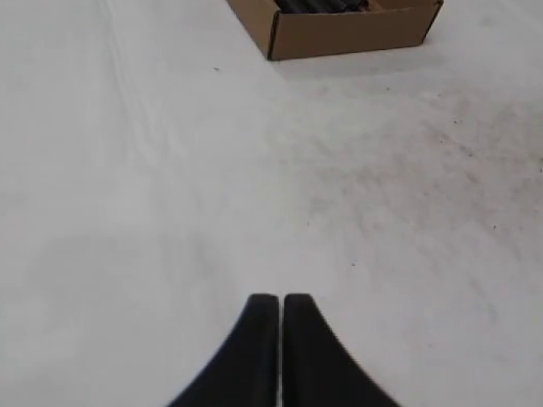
<question>How far into the scene is the box located at x=352, y=30, counting from the camera (cm)? Answer in a sentence.</question>
<answer>In this image, the depth of the box located at x=352, y=30 is roughly 39.5 centimetres.</answer>
<question>what is distance of the surface at x=467, y=20 to the camera
I need it in cm. Answer in a sentence.</question>
<answer>The estimated depth of the surface at x=467, y=20 from the camera is 49.4 centimetres.</answer>
<question>Which is nearer to the camera, would you say: the surface at x=207, y=293 or the surface at x=187, y=120? Answer in a sentence.</question>
<answer>Checking the surface at x=207, y=293 against the surface at x=187, y=120, the one with less depth is the surface at x=207, y=293.</answer>
<question>Judging from the image, how far is the surface at x=399, y=157 from the box located at x=352, y=30 (cm)? Answer in a sentence.</question>
<answer>distance from the surface at x=399, y=157 to the box located at x=352, y=30 is roughly 12.0 centimetres</answer>
